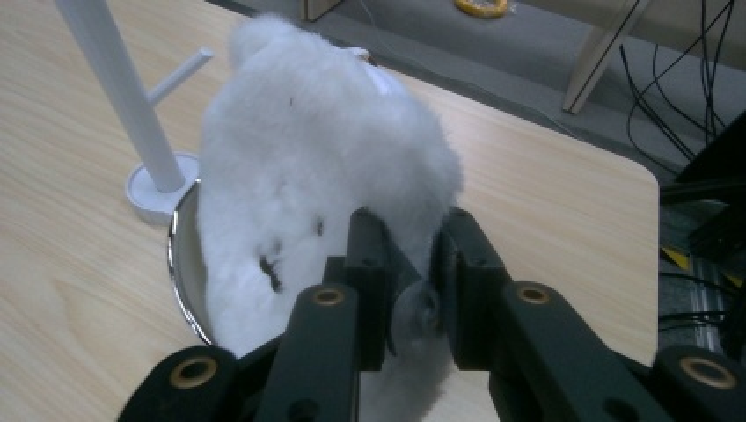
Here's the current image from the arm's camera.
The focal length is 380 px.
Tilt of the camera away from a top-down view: 38 deg
